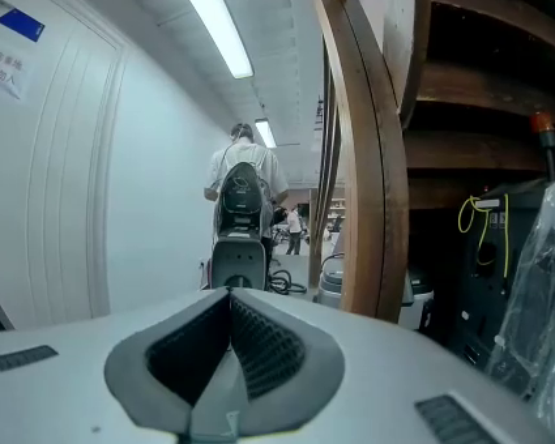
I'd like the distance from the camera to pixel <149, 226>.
140.3 centimetres
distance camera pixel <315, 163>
507.9 centimetres
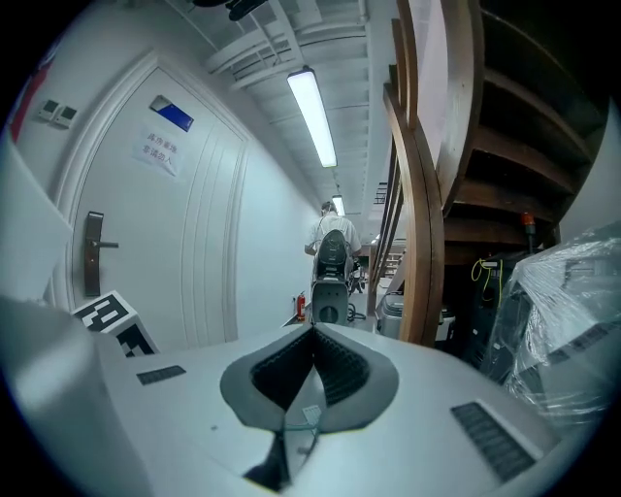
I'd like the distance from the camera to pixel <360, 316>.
282.2 centimetres
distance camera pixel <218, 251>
105.8 centimetres
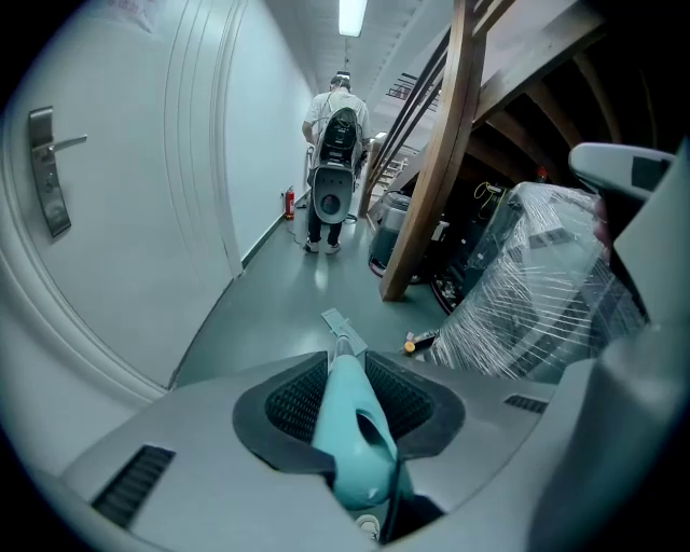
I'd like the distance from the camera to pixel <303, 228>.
243.8 centimetres
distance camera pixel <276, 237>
208.5 centimetres
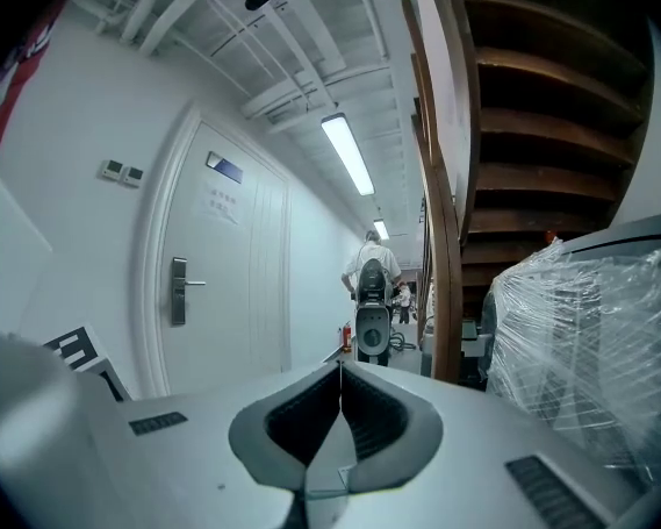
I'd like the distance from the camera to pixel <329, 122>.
133.3 centimetres
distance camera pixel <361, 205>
366.2 centimetres
